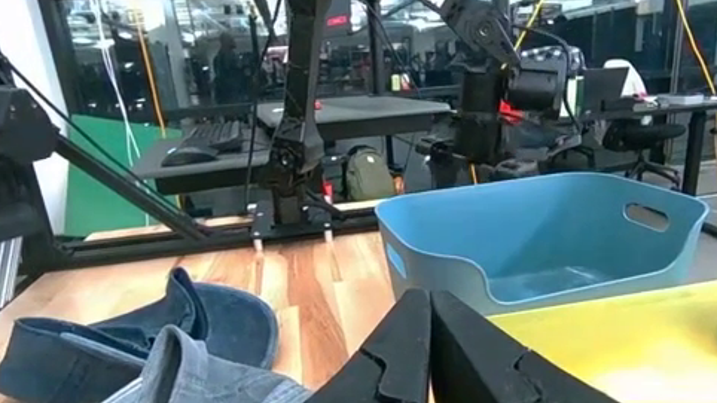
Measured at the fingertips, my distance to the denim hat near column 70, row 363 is 0.39 meters.
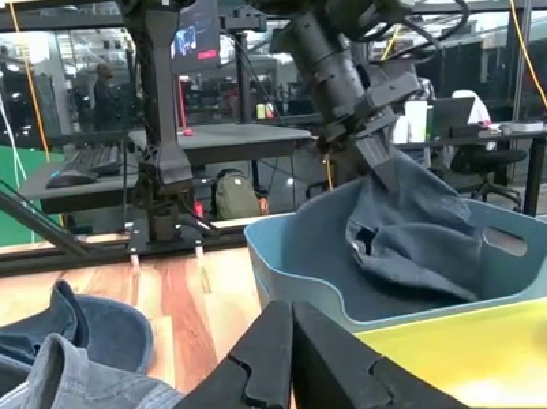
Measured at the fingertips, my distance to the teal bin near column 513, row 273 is 0.42 meters.
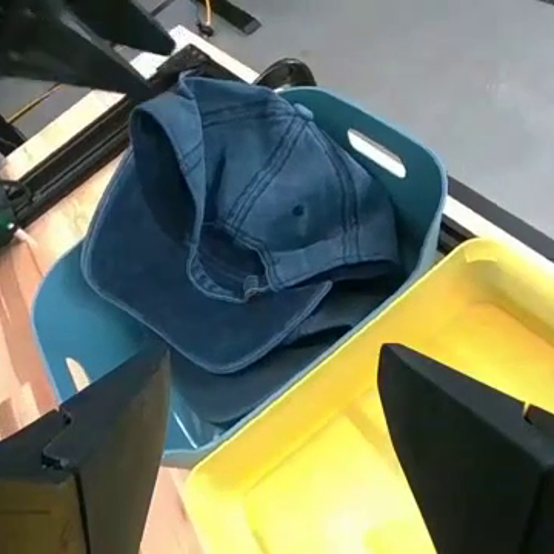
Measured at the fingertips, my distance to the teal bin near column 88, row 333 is 0.31 meters.
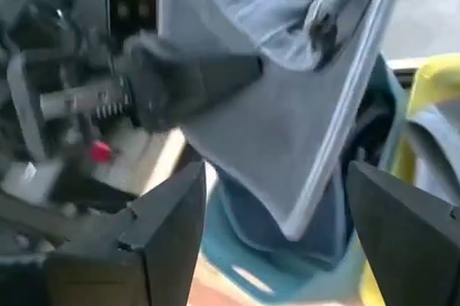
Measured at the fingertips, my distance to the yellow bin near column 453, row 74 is 0.34 meters.
